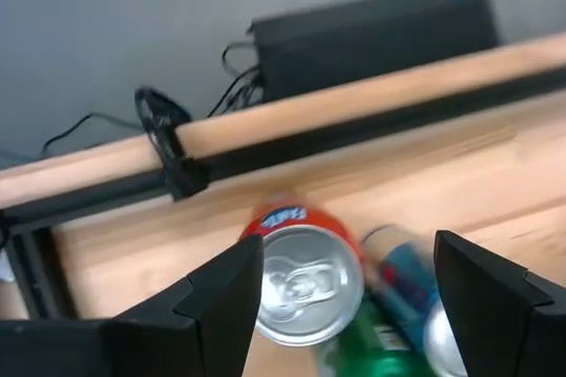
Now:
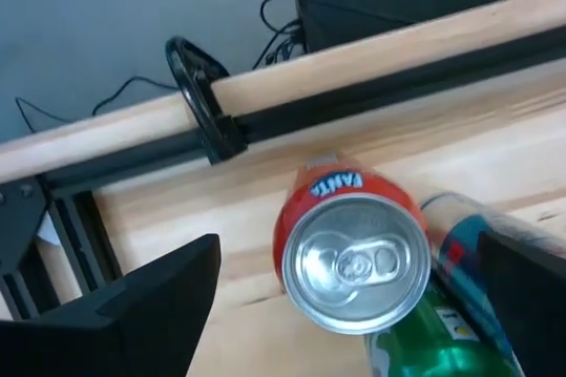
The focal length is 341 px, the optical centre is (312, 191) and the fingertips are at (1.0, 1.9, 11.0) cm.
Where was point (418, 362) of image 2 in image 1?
[359, 370]
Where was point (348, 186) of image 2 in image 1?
[293, 218]
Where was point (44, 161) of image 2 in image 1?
[4, 198]
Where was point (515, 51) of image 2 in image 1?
[435, 107]
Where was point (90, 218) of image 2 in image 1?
[48, 254]
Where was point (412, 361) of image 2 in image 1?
[354, 369]
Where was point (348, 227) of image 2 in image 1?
[293, 253]
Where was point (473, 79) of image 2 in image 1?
[403, 128]
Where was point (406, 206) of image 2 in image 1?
[342, 234]
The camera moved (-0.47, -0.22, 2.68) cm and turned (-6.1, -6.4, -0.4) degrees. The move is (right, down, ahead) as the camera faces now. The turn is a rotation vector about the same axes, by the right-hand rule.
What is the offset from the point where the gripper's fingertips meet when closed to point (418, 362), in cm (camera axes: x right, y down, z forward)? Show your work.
Same point in image 1: (359, 370)
Lens distortion: small
Without the rotation = (359, 370) rotated by (6.1, 6.4, 0.4) degrees = (394, 330)
Shift in y = 330 - 362 = -32 px
Pixels from centre = 330 - 191 = 139 px
Depth = (focal length × move down - pixels from centre × move ahead) / shift = (341 × (-0.22) - 139 × 2.68) / (-32) = (-75.02 - 372.52) / (-32) = -447.54 / (-32) = 14.0 cm
Right of the camera = (x - centre x) × depth / focal length = (418 - 312) × 14.0 / 341 = 4.4 cm
Down from the camera = (y - centre y) × depth / focal length = (362 - 191) × 14.0 / 341 = 7.0 cm
Offset = (right, down, depth) - fingertips = (4.4, 7.0, 14.0) - (1.0, 1.9, 11.0) = (3.4, 5.1, 3.0) cm
Would closing now pinch that exact spot? no
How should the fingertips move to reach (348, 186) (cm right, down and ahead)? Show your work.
Same point in image 1: (293, 218)
Lens distortion: small
Without the rotation = (293, 218) rotated by (6.1, 6.4, 0.4) degrees = (331, 182)
Shift in x = 331 - 348 = -17 px
Pixels from centre = 331 - 312 = 19 px
Depth = (focal length × move right - pixels from centre × move ahead) / shift = (341 × (-0.47) - 19 × 2.68) / (-17) = (-160.27 - 50.92) / (-17) = -211.19 / (-17) = 12.4 cm
Right of the camera = (x - centre x) × depth / focal length = (348 - 312) × 12.4 / 341 = 1.3 cm
Down from the camera = (y - centre y) × depth / focal length = (186 - 191) × 12.4 / 341 = -0.2 cm
Offset = (right, down, depth) - fingertips = (1.3, -0.2, 12.4) - (1.0, 1.9, 11.0) = (0.3, -2.1, 1.4) cm
Would closing now pinch that exact spot? no
